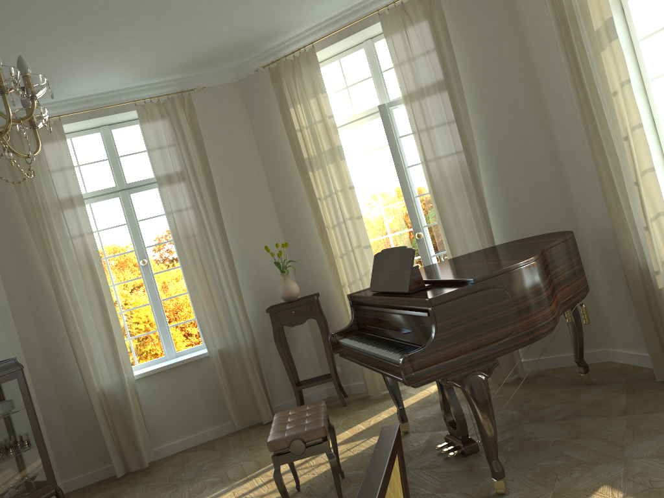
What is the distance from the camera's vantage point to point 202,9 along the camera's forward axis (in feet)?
14.7

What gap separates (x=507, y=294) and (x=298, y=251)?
10.4 ft

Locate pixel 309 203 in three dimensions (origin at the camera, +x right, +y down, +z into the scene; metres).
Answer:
(-0.22, -0.44, 5.67)

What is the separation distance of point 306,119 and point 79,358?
3088 mm

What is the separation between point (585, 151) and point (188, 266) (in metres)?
3.70

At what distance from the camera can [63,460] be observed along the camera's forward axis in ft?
17.8

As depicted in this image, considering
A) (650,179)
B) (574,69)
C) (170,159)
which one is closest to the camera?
(650,179)

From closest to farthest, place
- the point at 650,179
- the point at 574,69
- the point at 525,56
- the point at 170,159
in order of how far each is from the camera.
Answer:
the point at 650,179 < the point at 574,69 < the point at 525,56 < the point at 170,159

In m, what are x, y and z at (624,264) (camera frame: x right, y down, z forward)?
(2.05, 0.11, 4.03)

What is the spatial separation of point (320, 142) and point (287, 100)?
545mm

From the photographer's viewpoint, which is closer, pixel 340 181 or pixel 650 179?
pixel 650 179

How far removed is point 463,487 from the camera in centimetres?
335

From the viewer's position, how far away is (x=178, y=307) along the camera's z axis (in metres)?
6.09

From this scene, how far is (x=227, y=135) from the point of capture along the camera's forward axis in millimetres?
6024

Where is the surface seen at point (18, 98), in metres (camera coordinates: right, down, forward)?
(-2.82, -1.36, 5.17)

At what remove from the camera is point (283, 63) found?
5572 mm

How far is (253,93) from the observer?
19.8 ft

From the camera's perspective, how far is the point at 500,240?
199 inches

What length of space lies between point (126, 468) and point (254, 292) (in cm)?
206

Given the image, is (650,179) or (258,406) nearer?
(650,179)

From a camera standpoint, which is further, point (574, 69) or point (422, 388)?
point (422, 388)

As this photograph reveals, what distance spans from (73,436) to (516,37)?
5.36 m

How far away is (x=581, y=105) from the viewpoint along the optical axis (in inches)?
158
